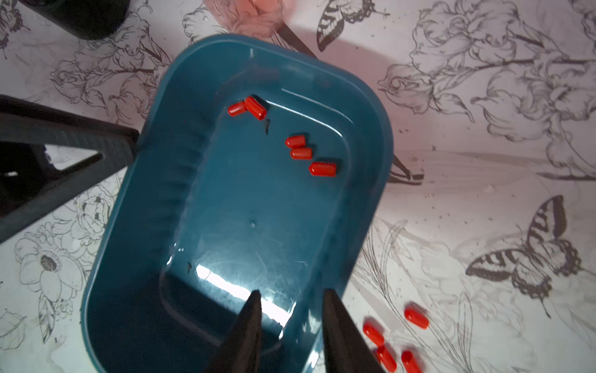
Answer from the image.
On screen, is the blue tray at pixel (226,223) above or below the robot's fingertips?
Above.

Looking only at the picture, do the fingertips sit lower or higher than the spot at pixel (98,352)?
Higher.

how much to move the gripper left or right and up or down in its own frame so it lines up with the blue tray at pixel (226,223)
Left: 2.6 in and down: 1.4 in.

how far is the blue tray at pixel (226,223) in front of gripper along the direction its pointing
~4.0 in.

